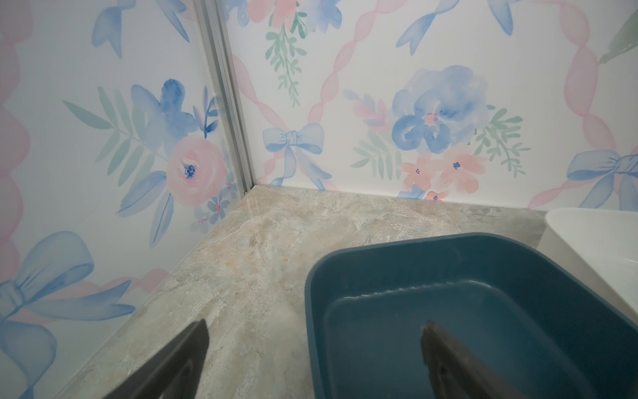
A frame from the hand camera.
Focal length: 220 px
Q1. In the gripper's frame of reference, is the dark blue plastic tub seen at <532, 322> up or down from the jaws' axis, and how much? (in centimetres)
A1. down 12.2

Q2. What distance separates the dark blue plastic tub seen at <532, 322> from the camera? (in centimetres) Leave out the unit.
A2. 23.6

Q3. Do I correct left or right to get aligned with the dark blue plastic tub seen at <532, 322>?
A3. right

